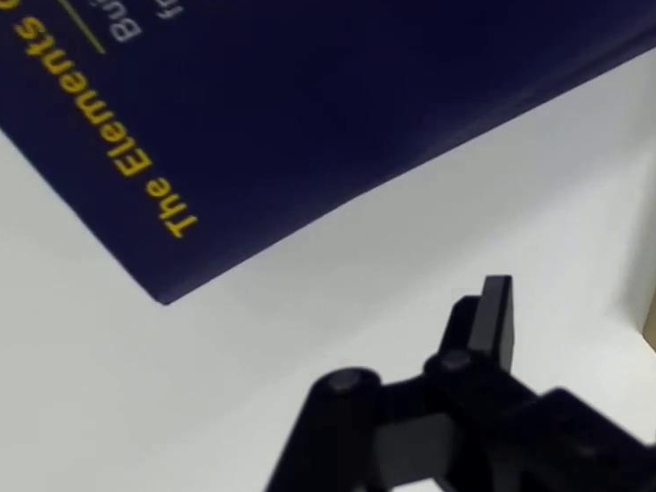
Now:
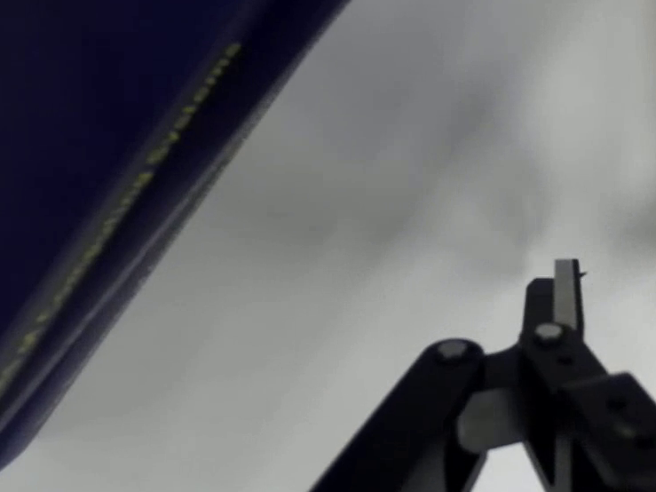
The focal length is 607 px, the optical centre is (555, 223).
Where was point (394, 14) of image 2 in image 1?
[582, 89]
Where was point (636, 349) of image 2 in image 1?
[623, 351]
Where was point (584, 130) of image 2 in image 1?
[655, 200]
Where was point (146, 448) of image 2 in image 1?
[292, 293]
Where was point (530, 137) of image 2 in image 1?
[623, 191]
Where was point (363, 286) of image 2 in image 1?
[482, 242]
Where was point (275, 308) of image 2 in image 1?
[423, 234]
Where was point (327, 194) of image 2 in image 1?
[491, 176]
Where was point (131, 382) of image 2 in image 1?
[309, 245]
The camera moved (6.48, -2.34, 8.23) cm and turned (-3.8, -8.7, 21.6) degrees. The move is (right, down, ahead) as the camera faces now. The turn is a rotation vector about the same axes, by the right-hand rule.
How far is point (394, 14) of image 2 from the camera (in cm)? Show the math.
Same point in image 1: (582, 89)
Lens distortion: small
With the camera's turn undone = (582, 89) rotated by (3.8, 8.7, -21.6) degrees = (614, 27)
Parallax in x = 614 - 394 = 220 px
Pixels from centre = 614 - 555 = 59 px
Depth = (focal length × move right - pixels from centre × move ahead) / parallax = (607 × 6.48 - 59 × 8.23) / 220 = (3933.36 - 485.57) / 220 = 3447.79 / 220 = 15.7 cm
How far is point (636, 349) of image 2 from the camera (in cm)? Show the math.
Same point in image 1: (623, 351)
Lens distortion: small
With the camera's turn undone = (623, 351) rotated by (3.8, 8.7, -21.6) degrees = (752, 262)
Parallax in x = 752 - 636 = 116 px
Pixels from centre = 752 - 555 = 197 px
Depth = (focal length × move right - pixels from centre × move ahead) / parallax = (607 × 6.48 - 197 × 8.23) / 116 = (3933.36 - 1621.31) / 116 = 2312.05 / 116 = 19.9 cm
